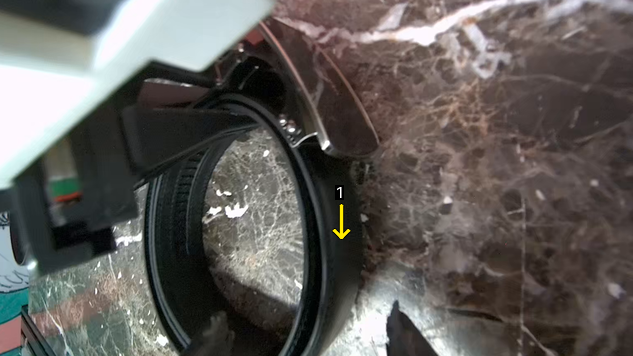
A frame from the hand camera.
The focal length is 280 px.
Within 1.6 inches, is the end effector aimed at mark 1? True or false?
True.

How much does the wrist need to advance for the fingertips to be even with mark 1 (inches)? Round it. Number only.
1

